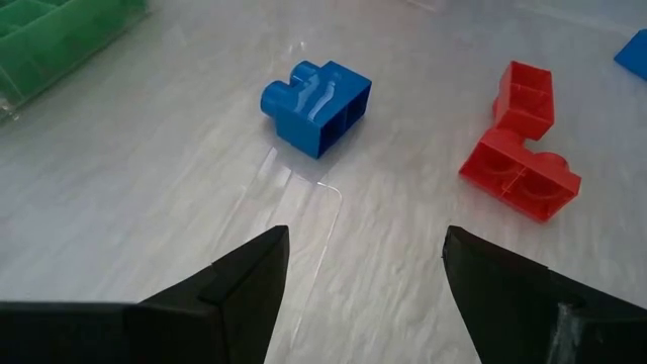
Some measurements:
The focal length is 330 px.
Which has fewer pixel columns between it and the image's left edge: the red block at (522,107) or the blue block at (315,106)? The blue block.
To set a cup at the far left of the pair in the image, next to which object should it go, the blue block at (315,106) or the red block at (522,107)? The blue block.
